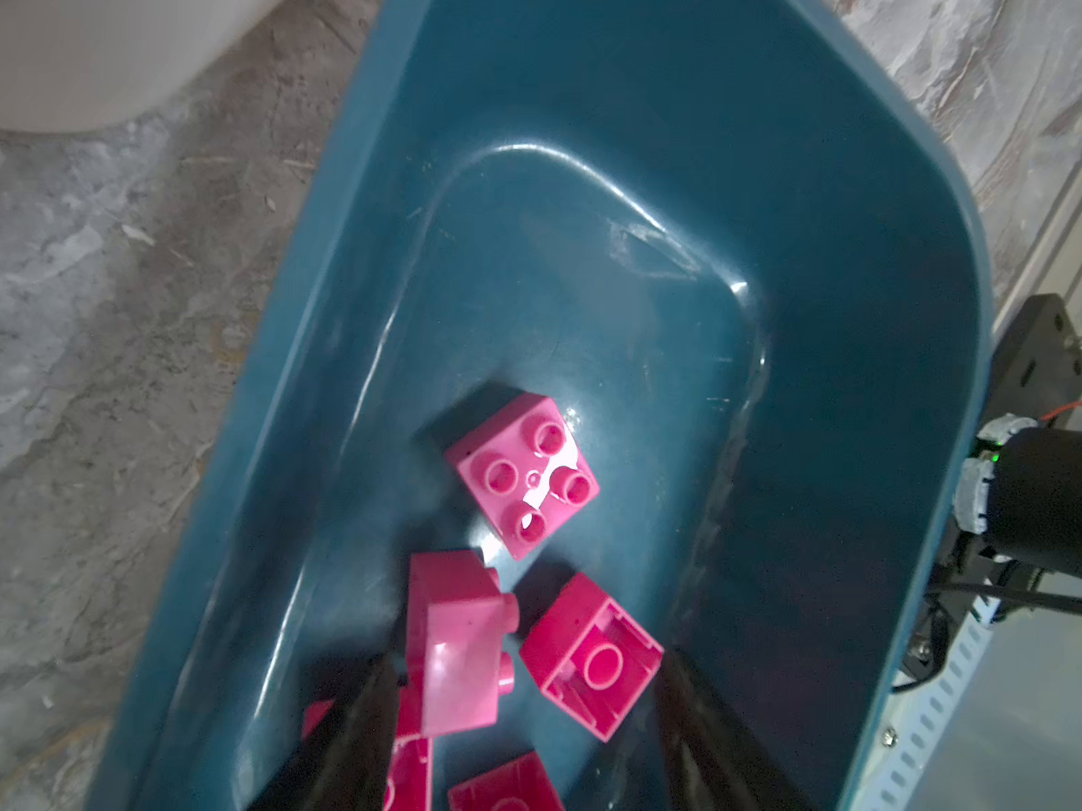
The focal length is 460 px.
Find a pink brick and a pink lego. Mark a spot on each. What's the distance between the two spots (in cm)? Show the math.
Pink brick: at (513, 786), depth ≈ 14.7 cm
Pink lego: at (590, 656), depth ≈ 13.5 cm
Difference in the image plane ≈ 5.1 cm
Depth difference = 14.7 - 13.5 = 1.2 cm
Straight-line distance = √(difference in the image plane² + depth difference²) = √(5.1² + 1.2²) = 5.2 cm
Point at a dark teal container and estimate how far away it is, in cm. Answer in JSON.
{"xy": [640, 206], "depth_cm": 14.6}
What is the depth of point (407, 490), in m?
0.133
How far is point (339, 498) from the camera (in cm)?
12.6
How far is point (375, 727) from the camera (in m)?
0.080
